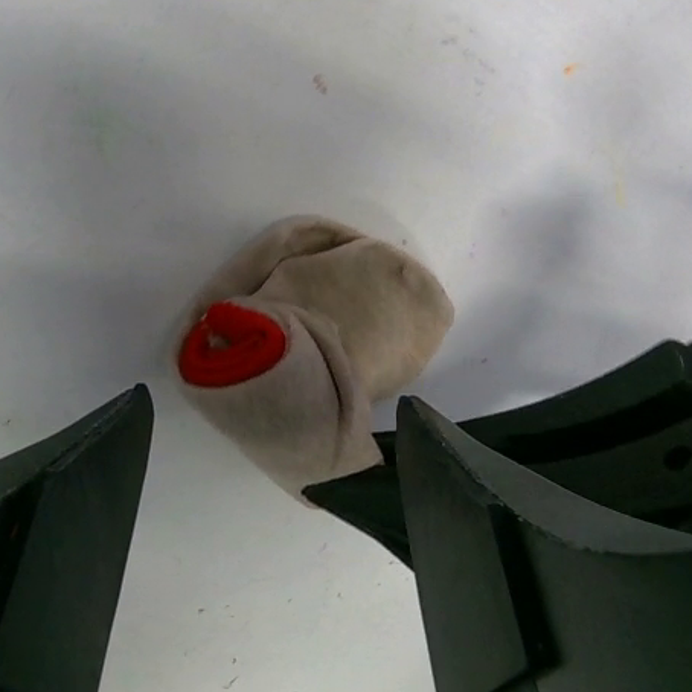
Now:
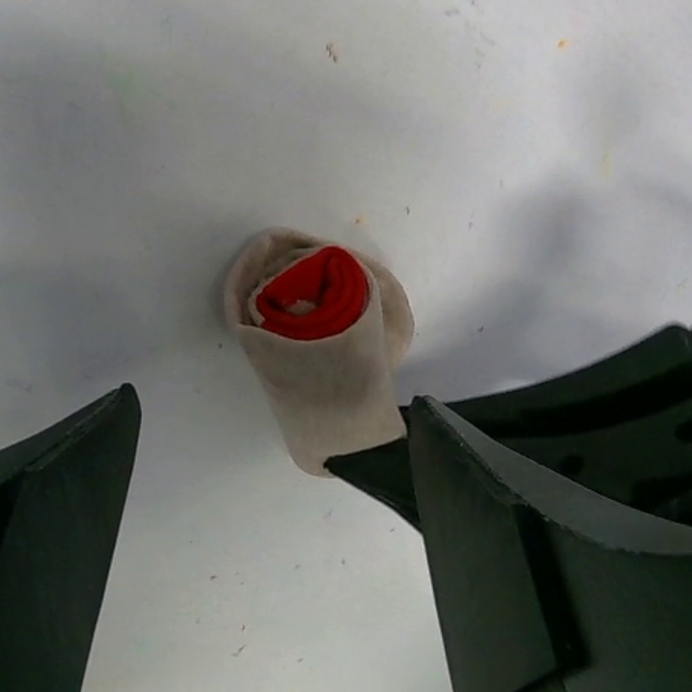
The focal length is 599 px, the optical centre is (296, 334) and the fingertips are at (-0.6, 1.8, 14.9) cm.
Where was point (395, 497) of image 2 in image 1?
[382, 529]
